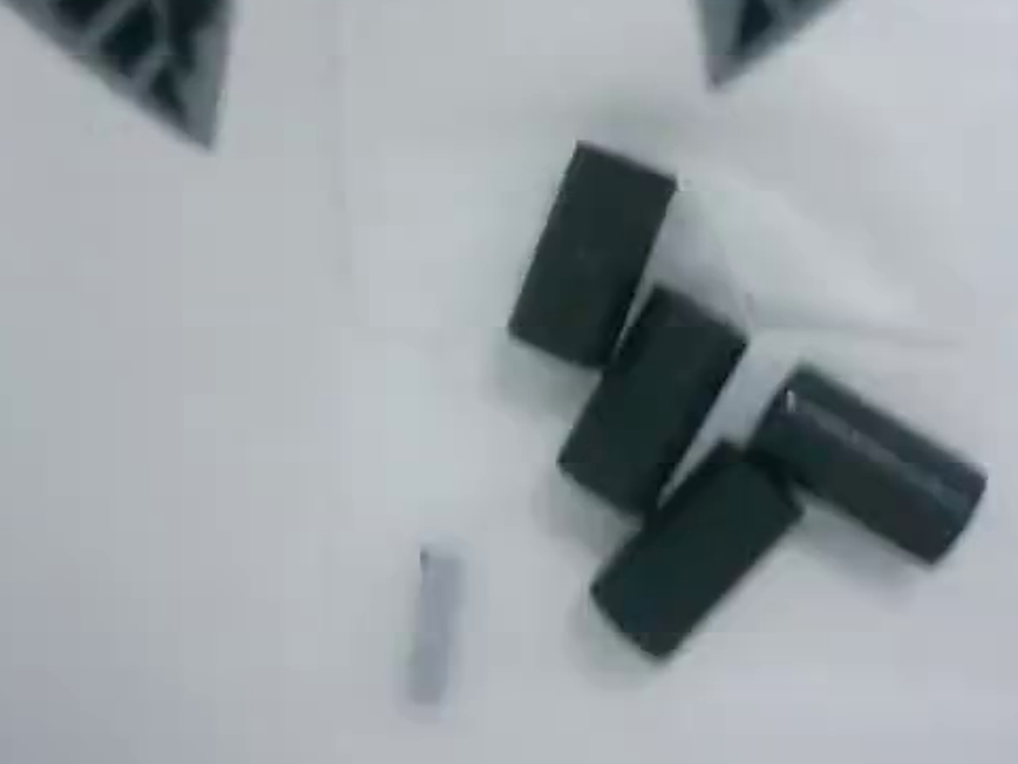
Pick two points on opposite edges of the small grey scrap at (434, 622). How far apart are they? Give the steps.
Real size ≈ 4.8 cm
Opposite edges: (425, 706), (443, 552)
Size in pixels = √((443 − 425)² + (706 − 552)²) = 155 px
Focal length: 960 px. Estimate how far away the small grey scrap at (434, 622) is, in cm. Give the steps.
Depth = focal length × real size ÷ size in pixels = 960 × 4.8 ÷ 155 = 29.7 cm
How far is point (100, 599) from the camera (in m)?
0.321
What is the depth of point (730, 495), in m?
0.277
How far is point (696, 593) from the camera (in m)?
0.277
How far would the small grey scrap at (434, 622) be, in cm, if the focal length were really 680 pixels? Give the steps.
Depth = focal length × real size ÷ size in pixels = 680 × 4.8 ÷ 155 = 21.1 cm
